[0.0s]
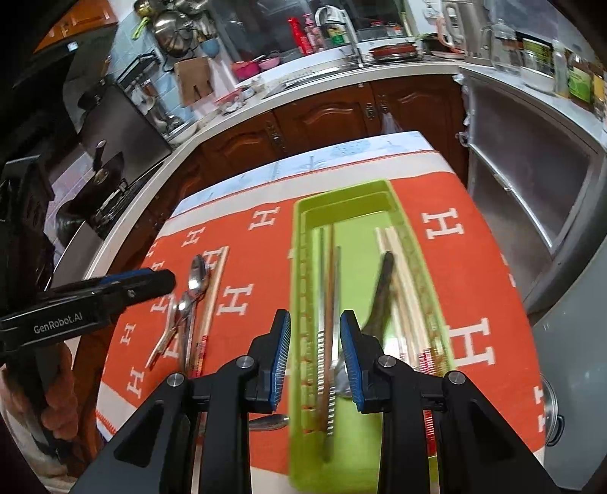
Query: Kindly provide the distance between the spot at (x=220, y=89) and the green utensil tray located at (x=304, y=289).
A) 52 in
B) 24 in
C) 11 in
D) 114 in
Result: A) 52 in
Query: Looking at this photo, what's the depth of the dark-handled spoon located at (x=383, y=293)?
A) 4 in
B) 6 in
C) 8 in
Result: C) 8 in
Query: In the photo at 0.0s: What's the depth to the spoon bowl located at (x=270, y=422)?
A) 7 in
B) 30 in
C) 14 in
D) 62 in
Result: A) 7 in
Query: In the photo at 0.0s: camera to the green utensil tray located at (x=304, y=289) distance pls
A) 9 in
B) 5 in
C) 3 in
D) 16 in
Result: A) 9 in
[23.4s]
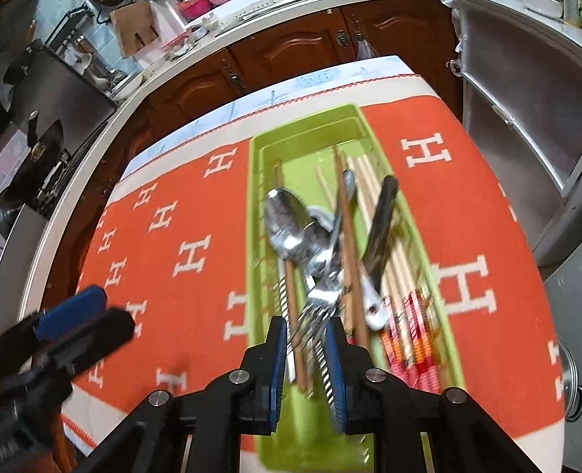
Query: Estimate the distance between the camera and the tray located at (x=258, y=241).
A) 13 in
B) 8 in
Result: B) 8 in
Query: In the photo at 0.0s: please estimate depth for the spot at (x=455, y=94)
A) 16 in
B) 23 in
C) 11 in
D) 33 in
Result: B) 23 in
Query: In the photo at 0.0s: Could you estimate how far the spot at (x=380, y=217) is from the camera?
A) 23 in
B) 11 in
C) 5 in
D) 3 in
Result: B) 11 in
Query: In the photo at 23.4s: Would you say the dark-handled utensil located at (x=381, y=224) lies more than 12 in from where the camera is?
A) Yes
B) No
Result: B) No
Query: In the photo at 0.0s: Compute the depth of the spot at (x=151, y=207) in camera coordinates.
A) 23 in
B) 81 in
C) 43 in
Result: A) 23 in
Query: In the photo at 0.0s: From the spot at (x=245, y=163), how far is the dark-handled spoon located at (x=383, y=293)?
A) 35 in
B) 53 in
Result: A) 35 in
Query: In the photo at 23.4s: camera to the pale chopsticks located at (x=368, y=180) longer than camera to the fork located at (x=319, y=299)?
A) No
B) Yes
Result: B) Yes
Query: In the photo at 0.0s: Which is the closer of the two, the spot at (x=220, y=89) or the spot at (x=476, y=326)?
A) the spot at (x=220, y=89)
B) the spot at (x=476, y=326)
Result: B) the spot at (x=476, y=326)
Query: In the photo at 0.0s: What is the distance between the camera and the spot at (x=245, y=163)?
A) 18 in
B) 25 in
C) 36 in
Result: C) 36 in
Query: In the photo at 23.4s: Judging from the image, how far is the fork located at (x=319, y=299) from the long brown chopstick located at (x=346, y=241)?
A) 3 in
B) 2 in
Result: B) 2 in
